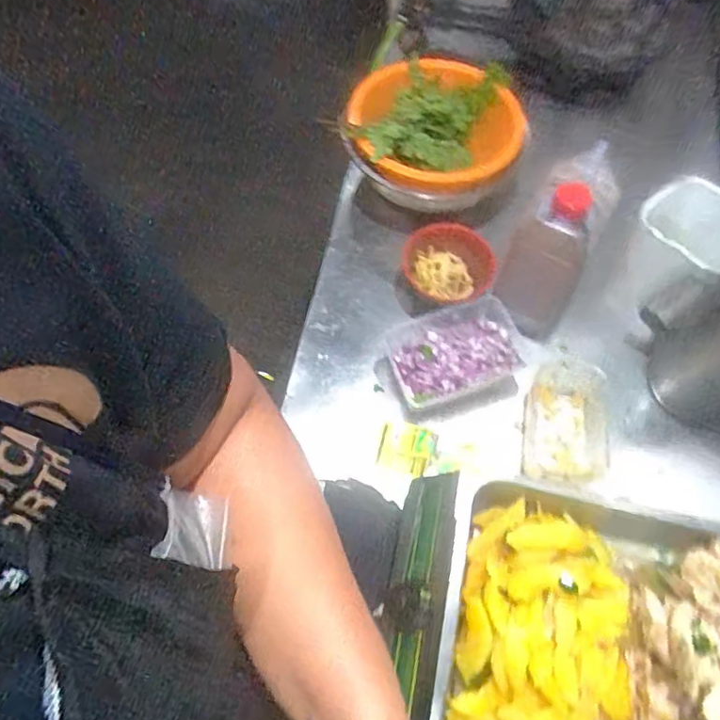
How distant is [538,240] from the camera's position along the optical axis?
67.2cm

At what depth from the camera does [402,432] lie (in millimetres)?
728

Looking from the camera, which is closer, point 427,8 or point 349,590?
point 349,590

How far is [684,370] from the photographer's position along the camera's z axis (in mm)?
756

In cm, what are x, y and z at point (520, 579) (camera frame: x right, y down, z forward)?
(14.3, 19.5, 49.8)

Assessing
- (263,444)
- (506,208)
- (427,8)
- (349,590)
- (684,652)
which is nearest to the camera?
(349,590)

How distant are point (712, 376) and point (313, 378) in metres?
0.514

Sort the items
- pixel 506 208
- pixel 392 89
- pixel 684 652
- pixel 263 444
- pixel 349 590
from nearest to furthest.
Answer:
pixel 349 590 < pixel 263 444 < pixel 684 652 < pixel 506 208 < pixel 392 89

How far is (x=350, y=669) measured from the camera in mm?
293

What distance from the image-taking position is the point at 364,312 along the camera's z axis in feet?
2.729

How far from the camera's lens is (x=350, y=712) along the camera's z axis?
0.918 ft

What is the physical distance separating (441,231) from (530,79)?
476 mm

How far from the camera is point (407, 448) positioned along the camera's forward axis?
71.7cm

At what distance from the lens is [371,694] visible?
286mm

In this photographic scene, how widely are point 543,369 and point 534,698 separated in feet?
1.368

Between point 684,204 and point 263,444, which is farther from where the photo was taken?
point 684,204

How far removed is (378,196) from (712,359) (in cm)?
50.1

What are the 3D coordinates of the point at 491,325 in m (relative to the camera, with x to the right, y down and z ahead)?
(0.175, -0.045, 0.763)

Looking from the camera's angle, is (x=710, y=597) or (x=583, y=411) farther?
(x=583, y=411)

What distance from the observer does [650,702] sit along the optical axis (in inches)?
18.39

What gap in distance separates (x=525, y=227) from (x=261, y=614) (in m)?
0.530

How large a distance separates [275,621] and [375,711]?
0.070 m

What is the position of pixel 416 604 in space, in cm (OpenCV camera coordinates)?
(5.7, 24.9, 56.4)
